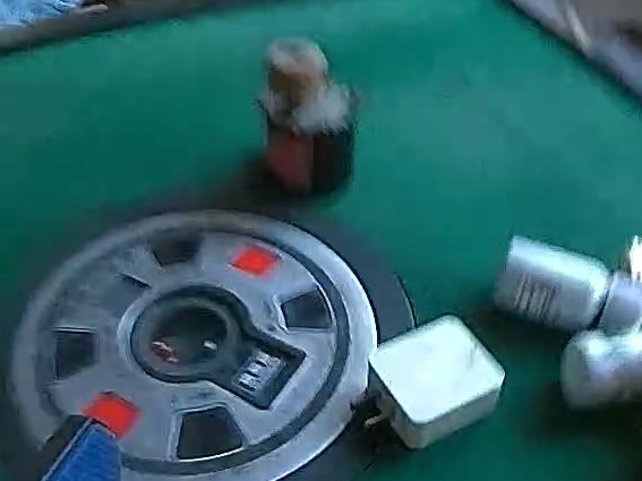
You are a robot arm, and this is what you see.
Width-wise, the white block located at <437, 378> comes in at 5.5cm.
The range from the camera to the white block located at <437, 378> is 30.1cm.
